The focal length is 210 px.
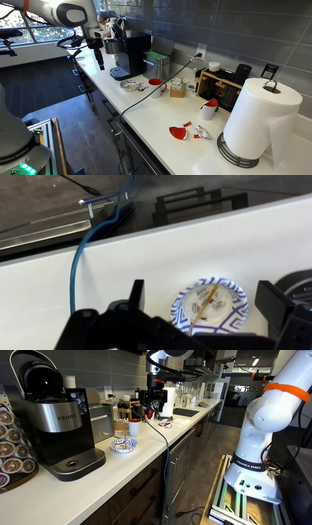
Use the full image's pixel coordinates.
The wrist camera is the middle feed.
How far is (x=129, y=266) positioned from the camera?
15.70 inches

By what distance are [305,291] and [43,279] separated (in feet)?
1.624

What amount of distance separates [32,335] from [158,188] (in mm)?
907

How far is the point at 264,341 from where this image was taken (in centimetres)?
9.1

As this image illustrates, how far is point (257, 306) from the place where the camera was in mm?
157

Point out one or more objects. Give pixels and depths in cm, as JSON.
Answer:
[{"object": "patterned bowl", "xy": [208, 305], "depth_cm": 42.7}]

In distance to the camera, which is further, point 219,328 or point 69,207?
point 69,207

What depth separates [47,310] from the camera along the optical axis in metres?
0.434

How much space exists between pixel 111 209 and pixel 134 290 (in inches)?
20.59

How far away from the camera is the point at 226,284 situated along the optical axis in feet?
1.227

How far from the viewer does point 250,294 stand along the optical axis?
41.8 centimetres

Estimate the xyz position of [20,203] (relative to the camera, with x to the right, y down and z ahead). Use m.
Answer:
(-0.740, -0.322, 1.163)

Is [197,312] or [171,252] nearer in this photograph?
[171,252]

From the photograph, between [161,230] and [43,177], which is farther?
[43,177]

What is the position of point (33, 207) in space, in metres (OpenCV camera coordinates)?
(-0.675, -0.303, 1.169)

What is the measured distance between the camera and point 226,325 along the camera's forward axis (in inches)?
16.72

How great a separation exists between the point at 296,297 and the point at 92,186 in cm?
105.9

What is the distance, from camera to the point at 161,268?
400 mm
